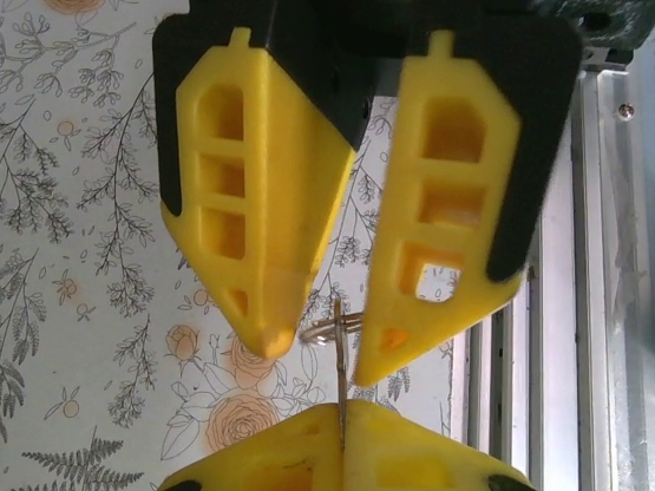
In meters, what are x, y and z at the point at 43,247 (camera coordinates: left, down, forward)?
(0.159, 0.001, 0.258)

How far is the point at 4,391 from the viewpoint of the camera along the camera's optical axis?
0.784 feet

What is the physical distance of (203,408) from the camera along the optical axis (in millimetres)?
243

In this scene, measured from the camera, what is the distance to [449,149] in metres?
0.082

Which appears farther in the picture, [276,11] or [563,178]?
[563,178]

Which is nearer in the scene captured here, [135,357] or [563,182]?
[135,357]

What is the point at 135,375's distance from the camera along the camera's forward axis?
0.803ft

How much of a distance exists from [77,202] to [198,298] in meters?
0.090

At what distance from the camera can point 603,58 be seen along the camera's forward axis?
29.9 cm

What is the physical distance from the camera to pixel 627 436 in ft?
0.828

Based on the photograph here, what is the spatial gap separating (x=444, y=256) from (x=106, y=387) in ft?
0.740

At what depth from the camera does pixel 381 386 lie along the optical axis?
250mm

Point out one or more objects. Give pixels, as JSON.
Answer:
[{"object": "key ring", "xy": [328, 327]}]

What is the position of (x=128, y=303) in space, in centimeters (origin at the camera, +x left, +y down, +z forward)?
(11.0, 3.2, 25.3)

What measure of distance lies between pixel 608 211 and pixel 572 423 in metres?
0.131

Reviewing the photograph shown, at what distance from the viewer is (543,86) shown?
0.067m

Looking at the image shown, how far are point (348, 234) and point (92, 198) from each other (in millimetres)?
149

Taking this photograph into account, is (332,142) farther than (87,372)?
No
